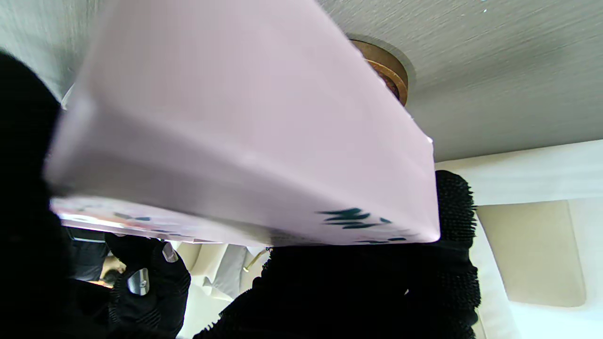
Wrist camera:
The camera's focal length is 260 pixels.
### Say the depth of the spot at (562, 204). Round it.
approx. 0.29 m

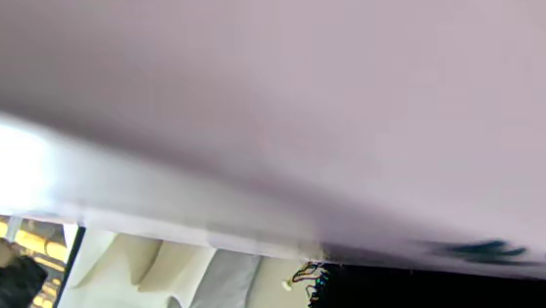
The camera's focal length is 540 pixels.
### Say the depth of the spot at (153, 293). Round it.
approx. 0.84 m

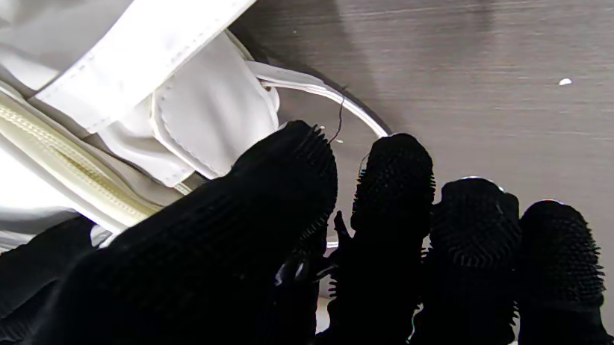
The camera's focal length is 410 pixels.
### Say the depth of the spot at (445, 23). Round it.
approx. 0.15 m

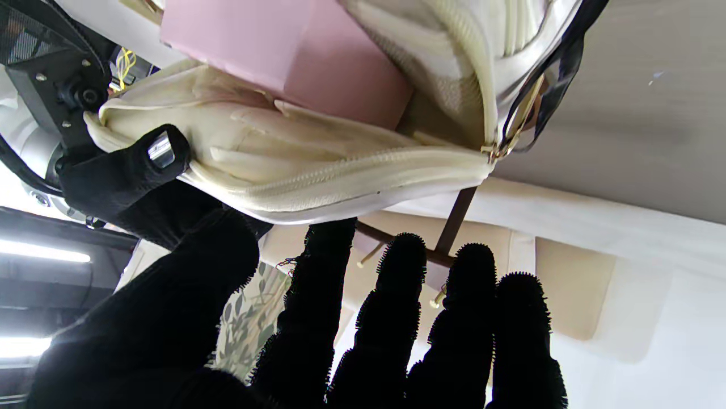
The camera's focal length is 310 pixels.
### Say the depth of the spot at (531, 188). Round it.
approx. 0.48 m

